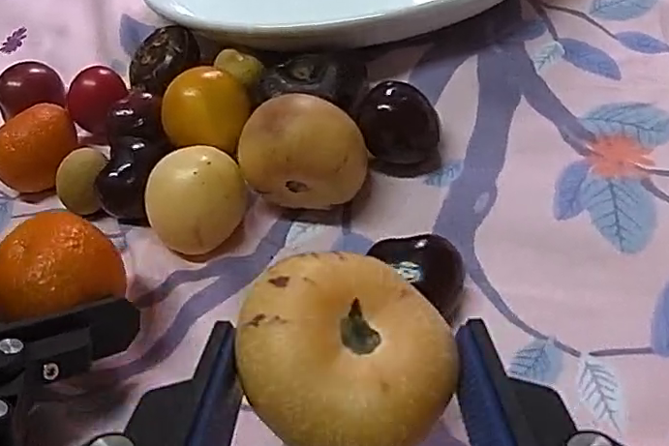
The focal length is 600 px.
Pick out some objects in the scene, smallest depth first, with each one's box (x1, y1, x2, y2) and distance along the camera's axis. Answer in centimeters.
- pale yellow plum: [144, 145, 248, 256]; 19.7 cm
- yellow tomato: [162, 66, 252, 155]; 22.8 cm
- red cherry tomato: [65, 66, 128, 135]; 25.9 cm

